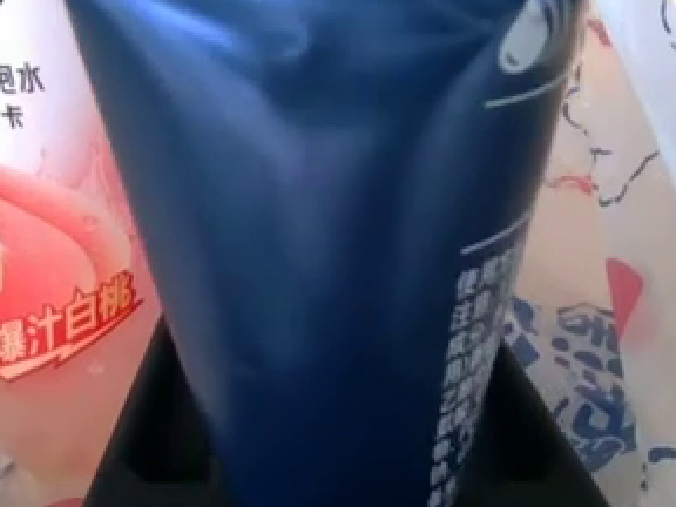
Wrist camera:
Input: Give me the direct distance from point (97, 315) to point (8, 233).
[1] 25 millimeters [2] 38 millimeters [3] 58 millimeters
Output: 1
Input: Which object, point (97, 315) or point (123, 482), has more distance to the camera?
[1] point (123, 482) [2] point (97, 315)
Output: 2
Input: If you measured from the camera, how much farther would point (656, 41) be than point (48, 29)?
[1] 74 millimeters [2] 16 millimeters [3] 34 millimeters
Output: 1
